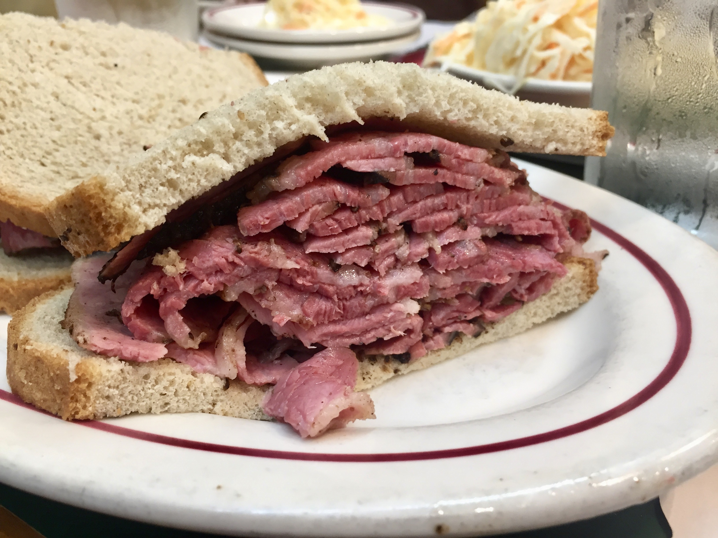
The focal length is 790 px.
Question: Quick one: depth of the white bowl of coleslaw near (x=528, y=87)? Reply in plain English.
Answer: It's roughly 12.2 inches from the lens.

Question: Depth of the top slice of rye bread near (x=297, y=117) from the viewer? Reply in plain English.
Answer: I'd estimate 6.7 inches.

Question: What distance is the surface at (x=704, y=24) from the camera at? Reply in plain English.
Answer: It's about 9.1 inches away.

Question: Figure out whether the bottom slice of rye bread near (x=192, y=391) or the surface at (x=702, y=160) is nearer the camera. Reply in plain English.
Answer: The bottom slice of rye bread near (x=192, y=391) is in front.

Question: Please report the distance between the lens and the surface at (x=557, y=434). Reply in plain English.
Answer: Estimated at 6.0 inches.

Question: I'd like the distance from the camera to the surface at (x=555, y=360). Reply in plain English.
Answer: Close to 8.0 inches.

